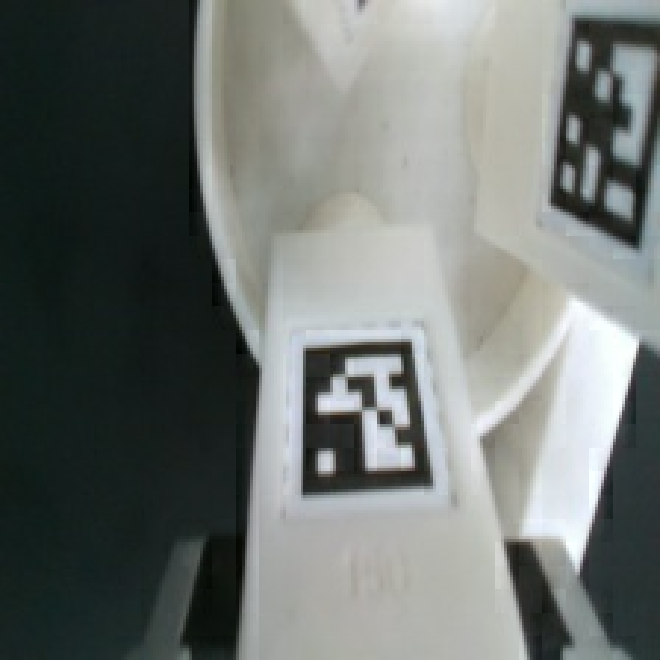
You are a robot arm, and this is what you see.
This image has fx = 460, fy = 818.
### checking depth order, the spot at [567, 428] or the spot at [57, 623] nearer the camera? Answer in a sentence.
The spot at [567, 428] sits closer.

### How much distance lies between the spot at [567, 428] and the spot at [125, 375], point to point? (in millimetres) Answer in a sentence.
I'd say 127 millimeters.

### Report the point-to-point distance between the spot at [378, 134] and the spot at [151, 92]. (in millimetres) Tell me briefly.
Estimated: 64 millimeters.

### what is distance of the spot at [125, 375] to the camera
(in millimetres) Answer in a sentence.
I'd say 141 millimeters.

